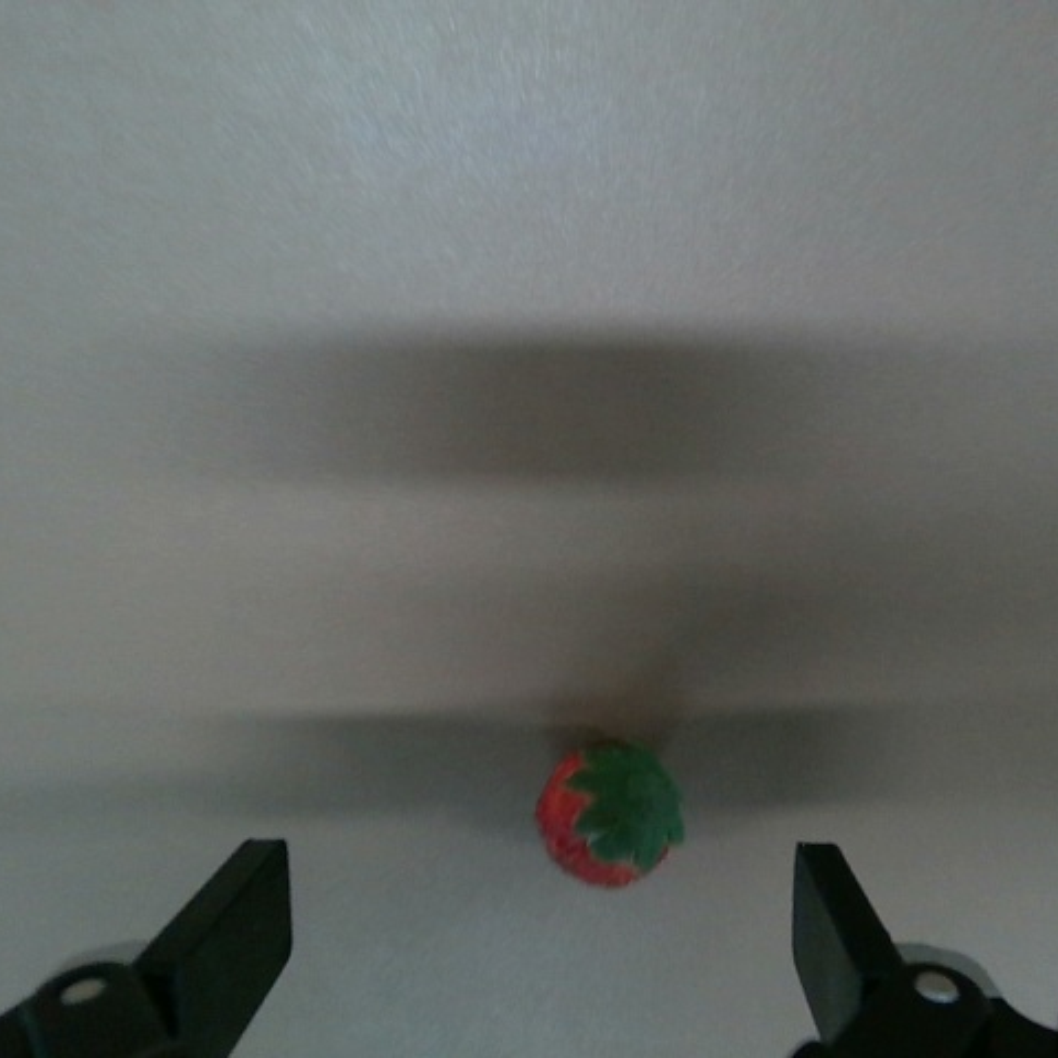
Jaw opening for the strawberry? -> 31 millimeters
